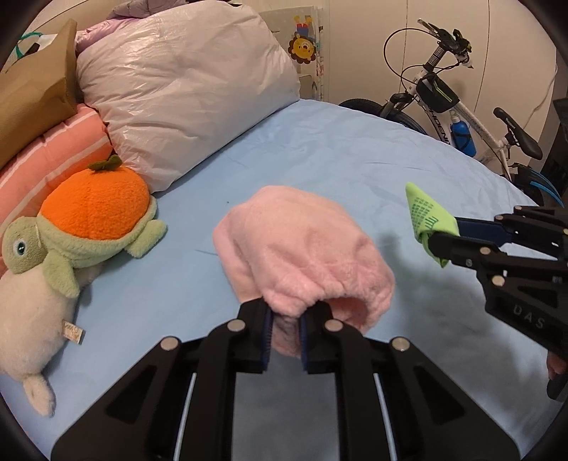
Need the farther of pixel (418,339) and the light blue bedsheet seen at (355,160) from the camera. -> The light blue bedsheet seen at (355,160).
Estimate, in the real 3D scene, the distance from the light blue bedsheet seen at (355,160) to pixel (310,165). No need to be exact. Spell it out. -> Eight centimetres.
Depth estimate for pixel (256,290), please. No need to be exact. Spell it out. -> Ten centimetres.
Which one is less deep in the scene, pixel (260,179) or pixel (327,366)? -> Pixel (327,366).
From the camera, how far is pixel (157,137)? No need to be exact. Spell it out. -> Twenty-four centimetres.
